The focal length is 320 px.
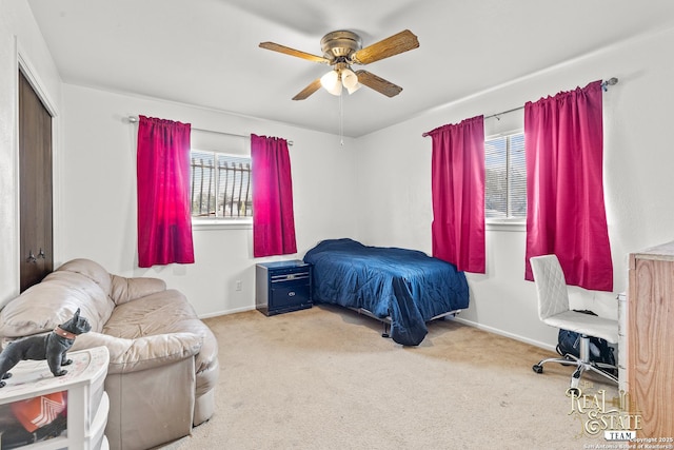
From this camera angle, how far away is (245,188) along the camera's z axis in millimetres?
4195

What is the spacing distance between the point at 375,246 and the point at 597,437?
3404 millimetres

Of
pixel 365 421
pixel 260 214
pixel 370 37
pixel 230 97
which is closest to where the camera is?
pixel 365 421

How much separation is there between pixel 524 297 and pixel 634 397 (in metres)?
2.05

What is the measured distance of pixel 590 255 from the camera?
2.59 m

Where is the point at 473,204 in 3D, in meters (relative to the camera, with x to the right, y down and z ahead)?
(1.47, -0.22, 3.41)

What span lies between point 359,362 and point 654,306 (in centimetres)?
201

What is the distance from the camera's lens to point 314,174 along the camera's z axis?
190 inches

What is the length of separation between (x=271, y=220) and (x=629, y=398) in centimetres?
374

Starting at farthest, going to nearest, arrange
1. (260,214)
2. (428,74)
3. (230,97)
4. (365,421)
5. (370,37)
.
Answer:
(260,214)
(230,97)
(428,74)
(370,37)
(365,421)

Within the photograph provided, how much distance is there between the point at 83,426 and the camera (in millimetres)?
1136

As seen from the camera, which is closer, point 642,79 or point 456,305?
point 642,79

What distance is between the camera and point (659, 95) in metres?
2.32

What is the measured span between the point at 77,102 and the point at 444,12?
11.4ft

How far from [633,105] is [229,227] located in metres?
4.12

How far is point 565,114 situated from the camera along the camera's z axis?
107 inches

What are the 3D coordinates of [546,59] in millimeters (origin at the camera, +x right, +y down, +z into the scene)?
(1773, -1403, 2680)

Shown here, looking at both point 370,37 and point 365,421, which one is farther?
point 370,37

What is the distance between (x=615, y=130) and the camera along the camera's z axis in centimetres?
252

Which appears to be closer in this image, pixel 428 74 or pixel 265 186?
pixel 428 74

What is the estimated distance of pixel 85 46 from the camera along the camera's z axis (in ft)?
8.11

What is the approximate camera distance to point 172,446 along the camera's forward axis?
1682mm

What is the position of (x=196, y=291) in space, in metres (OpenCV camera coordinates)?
(-1.70, 0.80, 3.82)
